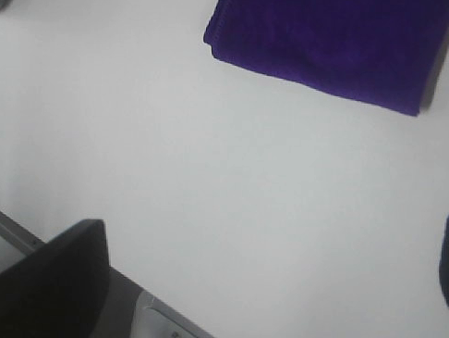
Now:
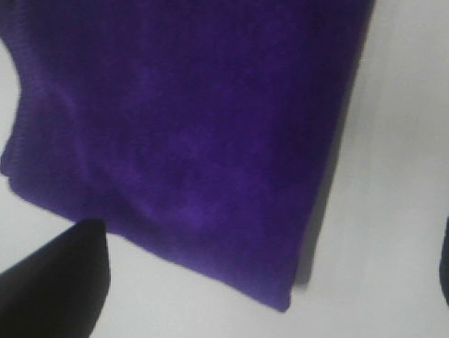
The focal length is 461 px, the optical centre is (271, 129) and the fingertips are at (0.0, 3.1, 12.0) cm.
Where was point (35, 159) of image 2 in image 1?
[233, 29]
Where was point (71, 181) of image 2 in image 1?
[259, 42]
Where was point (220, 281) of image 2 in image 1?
[368, 102]
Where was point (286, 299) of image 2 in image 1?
[417, 110]
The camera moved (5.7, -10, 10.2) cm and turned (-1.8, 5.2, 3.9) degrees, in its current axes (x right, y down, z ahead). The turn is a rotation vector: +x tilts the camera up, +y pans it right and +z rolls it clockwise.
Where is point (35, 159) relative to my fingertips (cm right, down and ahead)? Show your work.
In image 1: (233, 29)
Lens distortion: small
With the camera's turn undone = (233, 29) rotated by (1.8, -5.2, -3.9) degrees = (183, 17)
Shift in x = 183 − 35 = 148 px
Pixels from centre = 183 − 271 = -88 px
Depth = (focal length × move right − pixels from centre × move ahead) / shift = (461 × 5.7 − (-88) × 10.2) / 148 = (2627.7 − (-897.6)) / 148 = 3525.3 / 148 = 23.8 cm
Right of the camera = (x − centre x) × depth / focal length = (35 − 271) × 23.8 / 461 = -12.2 cm
Down from the camera = (y − centre y) × depth / focal length = (159 − 129) × 23.8 / 461 = 1.5 cm
Offset = (right, down, depth) − fingertips = (-12.2, 1.5, 23.8) − (0.0, 3.1, 12.0) = (-12.2, -1.6, 11.8) cm
Between the fingers? no
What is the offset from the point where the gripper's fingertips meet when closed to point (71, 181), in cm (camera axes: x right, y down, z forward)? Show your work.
In image 1: (259, 42)
Lens distortion: small
With the camera's turn undone = (259, 42) rotated by (1.8, -5.2, -3.9) degrees = (210, 29)
Shift in y = 29 − 181 = -152 px
Pixels from centre = 29 − 129 = -100 px
Depth = (focal length × move down − pixels from centre × move ahead) / shift = (461 × (-10) − (-100) × 10.2) / (-152) = (-4610 − (-1020)) / (-152) = -3590 / (-152) = 23.6 cm
Right of the camera = (x − centre x) × depth / focal length = (71 − 271) × 23.6 / 461 = -10.2 cm
Down from the camera = (y − centre y) × depth / focal length = (181 − 129) × 23.6 / 461 = 2.7 cm
Offset = (right, down, depth) − fingertips = (-10.2, 2.7, 23.6) − (0.0, 3.1, 12.0) = (-10.2, -0.4, 11.6) cm
Between the fingers? no
